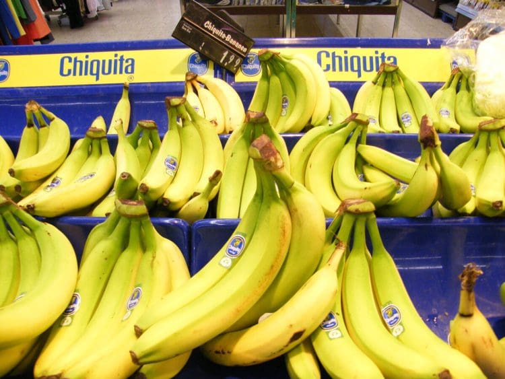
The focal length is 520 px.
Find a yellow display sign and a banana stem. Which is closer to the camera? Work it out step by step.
Yellow display sign: at (364, 63), depth ≈ 107.5 cm
Banana stem: at (468, 289), depth ≈ 45.1 cm
Comparison: 45.1 < 107.5
Closer to the camera: banana stem
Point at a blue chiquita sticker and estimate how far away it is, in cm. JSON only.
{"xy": [392, 318], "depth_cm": 50.3}
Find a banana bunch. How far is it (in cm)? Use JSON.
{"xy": [250, 279], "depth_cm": 47.2}
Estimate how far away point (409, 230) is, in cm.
62.9
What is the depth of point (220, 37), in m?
1.008
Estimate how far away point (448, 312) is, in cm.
63.0
